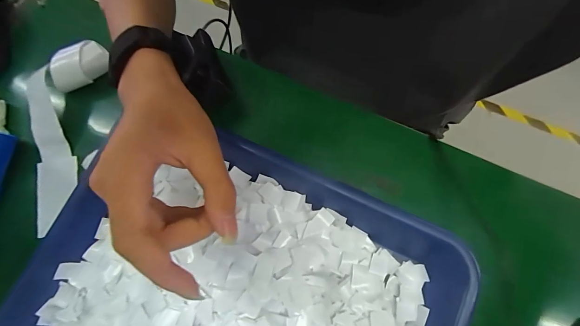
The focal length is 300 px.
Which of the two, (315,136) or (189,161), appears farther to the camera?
(315,136)

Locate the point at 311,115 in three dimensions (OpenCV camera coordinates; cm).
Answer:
(2.3, -5.2, 32.7)

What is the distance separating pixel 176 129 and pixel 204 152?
0.021 meters

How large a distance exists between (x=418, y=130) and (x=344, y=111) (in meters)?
0.079

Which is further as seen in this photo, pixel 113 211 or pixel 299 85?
pixel 299 85

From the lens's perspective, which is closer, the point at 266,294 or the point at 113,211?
the point at 113,211

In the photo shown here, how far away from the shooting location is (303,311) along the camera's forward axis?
0.795 ft

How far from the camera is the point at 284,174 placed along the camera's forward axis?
0.271 m

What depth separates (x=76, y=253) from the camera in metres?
0.267

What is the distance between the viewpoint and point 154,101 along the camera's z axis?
186 mm

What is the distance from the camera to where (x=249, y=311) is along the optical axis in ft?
0.792

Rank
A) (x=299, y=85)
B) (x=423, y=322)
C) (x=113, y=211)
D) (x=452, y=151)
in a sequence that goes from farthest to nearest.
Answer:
(x=299, y=85) > (x=452, y=151) > (x=423, y=322) > (x=113, y=211)

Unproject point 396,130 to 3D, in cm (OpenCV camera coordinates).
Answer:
(11.2, -3.5, 31.5)

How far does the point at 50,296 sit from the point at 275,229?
0.674 ft

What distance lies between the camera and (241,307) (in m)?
0.241

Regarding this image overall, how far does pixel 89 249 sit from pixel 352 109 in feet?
0.955

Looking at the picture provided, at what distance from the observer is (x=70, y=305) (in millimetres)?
258

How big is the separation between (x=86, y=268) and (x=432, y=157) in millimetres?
340

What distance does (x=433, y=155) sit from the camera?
295 millimetres

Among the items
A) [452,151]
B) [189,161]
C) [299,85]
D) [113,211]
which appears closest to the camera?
[113,211]

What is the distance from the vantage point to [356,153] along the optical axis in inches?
12.94

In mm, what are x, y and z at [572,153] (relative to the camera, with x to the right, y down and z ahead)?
(1541, -55, 1622)

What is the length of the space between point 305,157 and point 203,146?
0.522 ft
